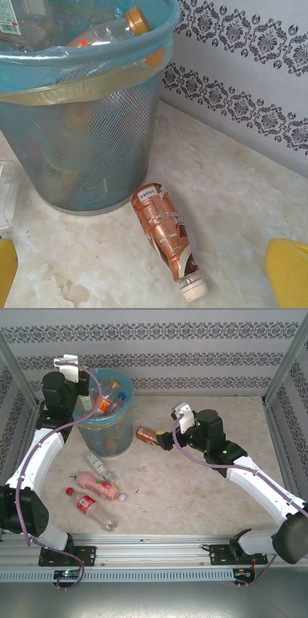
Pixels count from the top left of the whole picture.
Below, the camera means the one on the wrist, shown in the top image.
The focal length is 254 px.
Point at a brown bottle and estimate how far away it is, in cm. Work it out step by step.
Position in the image: (164, 234)
Endpoints: (142, 186), (200, 297)
Size in pixels = sqrt((200 - 142)**2 + (297 - 186)**2) = 125 px
True size ~ 16.4 cm
Depth = focal length * true size / size in pixels = 254 * 16.4 / 125 = 33.3 cm
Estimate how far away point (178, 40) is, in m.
0.52
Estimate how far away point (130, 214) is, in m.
0.42
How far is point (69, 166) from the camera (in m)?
0.32
